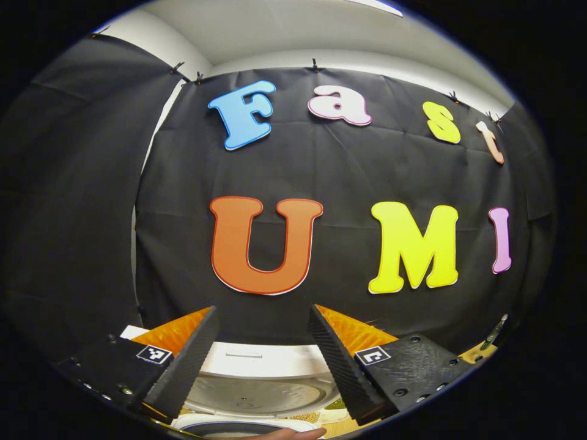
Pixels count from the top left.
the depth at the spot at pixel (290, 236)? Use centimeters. Maybe 50.7 centimeters.
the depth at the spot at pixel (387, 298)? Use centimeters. Maybe 46.8 centimeters.
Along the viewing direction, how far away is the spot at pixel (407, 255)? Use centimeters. Roughly 49.0 centimeters.
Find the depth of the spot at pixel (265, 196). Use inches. I'd say 20.9 inches.
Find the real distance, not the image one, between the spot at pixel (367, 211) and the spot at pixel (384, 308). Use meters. They're about 0.319 meters apart.
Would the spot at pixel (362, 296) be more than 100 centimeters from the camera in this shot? no
